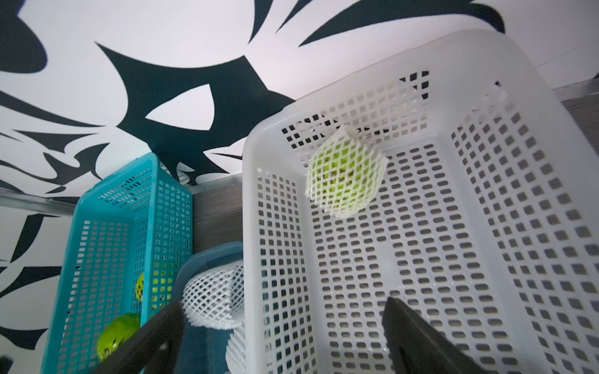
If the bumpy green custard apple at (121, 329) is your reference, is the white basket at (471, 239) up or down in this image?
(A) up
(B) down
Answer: A
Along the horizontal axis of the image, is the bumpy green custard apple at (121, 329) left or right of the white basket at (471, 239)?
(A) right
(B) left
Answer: B
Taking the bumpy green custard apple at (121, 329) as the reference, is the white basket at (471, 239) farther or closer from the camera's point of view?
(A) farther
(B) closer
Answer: B
